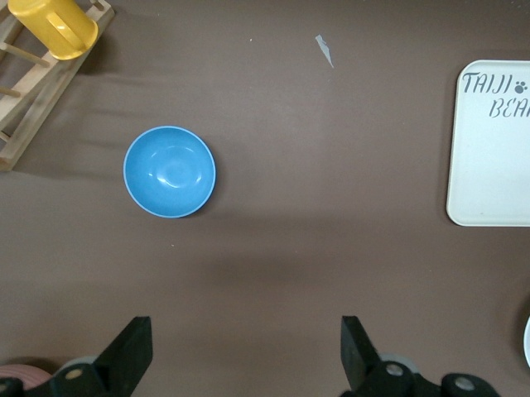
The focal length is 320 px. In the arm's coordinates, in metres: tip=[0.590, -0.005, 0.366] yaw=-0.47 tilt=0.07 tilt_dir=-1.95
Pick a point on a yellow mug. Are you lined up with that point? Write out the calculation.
Yellow mug: at (58, 22)
Spot straight below the gripper: (259, 204)
Error right in the image: about -0.237 m
Error up in the image: about 0.246 m
Image right, in the arm's axes = (cos(yaw), sin(yaw)) = (cos(-0.47), sin(-0.47)) = (0.892, -0.453)
Image up, in the arm's axes = (-sin(yaw), cos(yaw)) = (0.453, 0.892)
Move = error right * image right + error up * image up = -0.237 * (0.892, -0.453) + 0.246 * (0.453, 0.892) = (-0.100, 0.327) m
Goal = tip + move = (0.590, -0.005) + (-0.100, 0.327) = (0.490, 0.322) m
Length of the move = sqrt((-0.100)^2 + 0.327^2) = 0.342 m
Lined up (within 0.02 m)? 0.342 >= 0.02, so no
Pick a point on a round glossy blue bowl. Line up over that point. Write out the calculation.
Round glossy blue bowl: at (168, 163)
Spot straight below the gripper: (259, 204)
Error right in the image: about -0.141 m
Error up in the image: about 0.071 m
Image right, in the arm's axes = (cos(yaw), sin(yaw)) = (cos(-0.47), sin(-0.47)) = (0.892, -0.453)
Image up, in the arm's axes = (-sin(yaw), cos(yaw)) = (0.453, 0.892)
Move = error right * image right + error up * image up = -0.141 * (0.892, -0.453) + 0.071 * (0.453, 0.892) = (-0.094, 0.127) m
Goal = tip + move = (0.590, -0.005) + (-0.094, 0.127) = (0.496, 0.122) m
Length of the move = sqrt((-0.094)^2 + 0.127^2) = 0.158 m
Lined up to begin with (within 0.02 m)? 0.158 >= 0.02, so no
